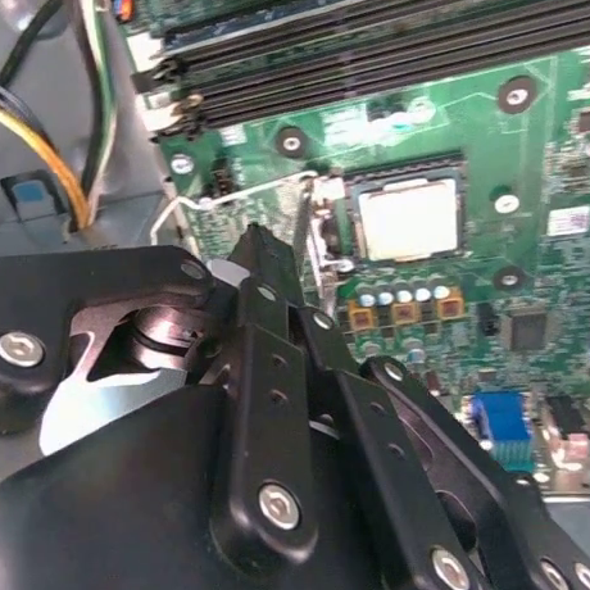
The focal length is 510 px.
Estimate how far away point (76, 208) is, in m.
0.197
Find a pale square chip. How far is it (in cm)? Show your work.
Pixel: (408, 218)
Endpoints: (361, 227), (457, 213)
Size in pixels = sqrt((457 - 361)**2 + (227 - 213)**2) = 97 px
Real size ~ 3.5 cm
Distance = focal length * real size / size in pixels = 510 * 3.5 / 97 = 18.4 cm
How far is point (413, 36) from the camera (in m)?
0.156
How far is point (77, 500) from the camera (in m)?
0.061
